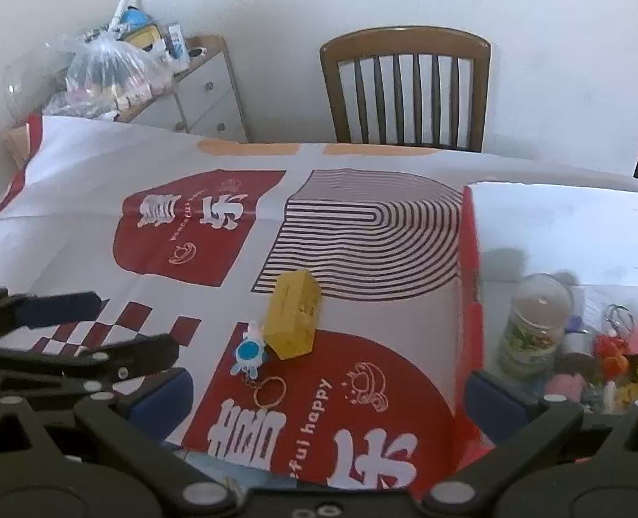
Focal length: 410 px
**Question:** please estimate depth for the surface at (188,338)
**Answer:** 0.384m

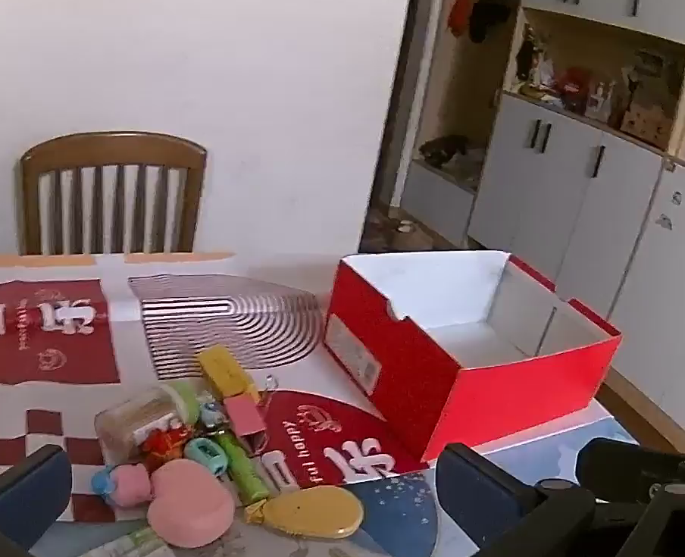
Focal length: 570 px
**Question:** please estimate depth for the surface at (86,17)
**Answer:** 1.103m

